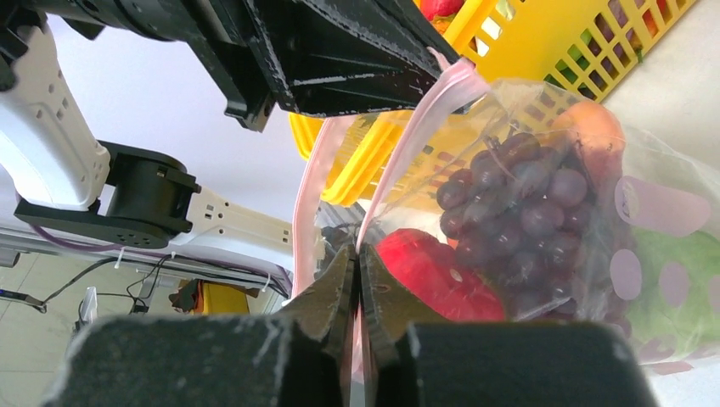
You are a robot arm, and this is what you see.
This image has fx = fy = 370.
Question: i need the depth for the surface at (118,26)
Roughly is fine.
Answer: Depth: 15 cm.

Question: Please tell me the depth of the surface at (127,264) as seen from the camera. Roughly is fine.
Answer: Close to 76 cm.

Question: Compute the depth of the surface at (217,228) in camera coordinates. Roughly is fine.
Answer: Its depth is about 46 cm.

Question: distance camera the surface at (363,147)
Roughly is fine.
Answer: It's 31 cm away.

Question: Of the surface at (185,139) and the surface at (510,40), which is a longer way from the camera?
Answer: The surface at (185,139) is deeper.

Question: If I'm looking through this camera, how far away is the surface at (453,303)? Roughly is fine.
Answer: The camera is 17 cm from the surface at (453,303).

